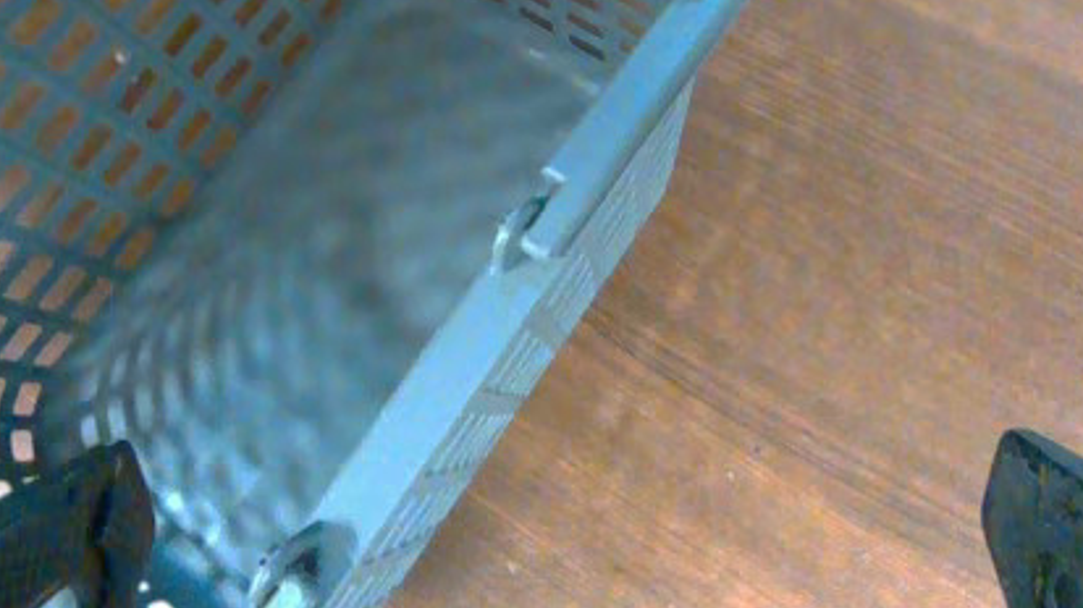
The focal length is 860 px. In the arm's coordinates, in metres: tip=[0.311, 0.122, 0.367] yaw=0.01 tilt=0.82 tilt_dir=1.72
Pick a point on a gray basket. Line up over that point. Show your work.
Gray basket: pixel (237, 11)
Going straight down, the gripper lands at: (672, 496)
Gap right in the picture ≈ -0.226 m
Gap up in the picture ≈ 0.244 m
Picture right, in the arm's axes = (cos(yaw), sin(yaw)) = (cos(0.01), sin(0.01)) = (1.000, 0.010)
Picture up, in the arm's axes = (-sin(yaw), cos(yaw)) = (-0.010, 1.000)
Move = gap right * picture right + gap up * picture up = -0.226 * (1.000, 0.010) + 0.244 * (-0.010, 1.000) = (-0.228, 0.242) m
Target = tip + move = (0.311, 0.122) + (-0.228, 0.242) = (0.083, 0.364) m
Length of the move = sqrt((-0.228)^2 + 0.242^2) = 0.332 m
Lined up before the move (within 0.02 m)? 0.332 >= 0.02, so no
